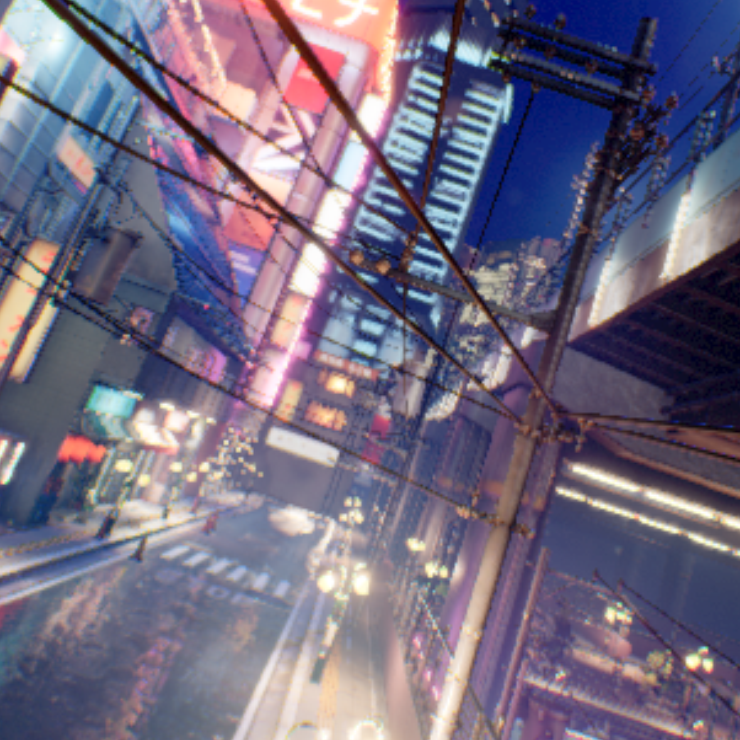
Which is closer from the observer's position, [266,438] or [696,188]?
[696,188]

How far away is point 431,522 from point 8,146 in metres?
24.9

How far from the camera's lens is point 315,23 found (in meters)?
47.5

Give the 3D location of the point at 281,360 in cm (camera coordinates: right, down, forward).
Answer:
(-501, -96, 4698)

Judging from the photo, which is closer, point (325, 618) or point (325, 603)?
point (325, 618)

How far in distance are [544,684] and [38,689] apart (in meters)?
17.3

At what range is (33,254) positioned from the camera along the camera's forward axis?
1998 cm

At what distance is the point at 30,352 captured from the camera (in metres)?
19.7

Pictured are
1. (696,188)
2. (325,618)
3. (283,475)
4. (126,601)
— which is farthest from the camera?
(283,475)

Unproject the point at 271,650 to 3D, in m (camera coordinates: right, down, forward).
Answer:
(-2.14, 6.17, 19.39)

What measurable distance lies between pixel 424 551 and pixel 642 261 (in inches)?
872

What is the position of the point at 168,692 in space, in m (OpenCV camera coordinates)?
(-3.28, 5.19, 14.44)

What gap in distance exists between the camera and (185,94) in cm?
3776

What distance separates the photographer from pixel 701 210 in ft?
45.4

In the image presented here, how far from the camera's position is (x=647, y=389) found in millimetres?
22316

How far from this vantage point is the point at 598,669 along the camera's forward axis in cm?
3093

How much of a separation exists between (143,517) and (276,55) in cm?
2985

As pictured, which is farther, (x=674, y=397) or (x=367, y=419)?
(x=367, y=419)

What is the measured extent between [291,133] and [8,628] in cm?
3607

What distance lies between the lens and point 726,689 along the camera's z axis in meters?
28.9

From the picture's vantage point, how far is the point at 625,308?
56.4 feet

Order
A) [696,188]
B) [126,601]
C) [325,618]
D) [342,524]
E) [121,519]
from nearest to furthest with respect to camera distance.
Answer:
[696,188] < [126,601] < [325,618] < [121,519] < [342,524]

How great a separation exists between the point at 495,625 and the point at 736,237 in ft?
44.2
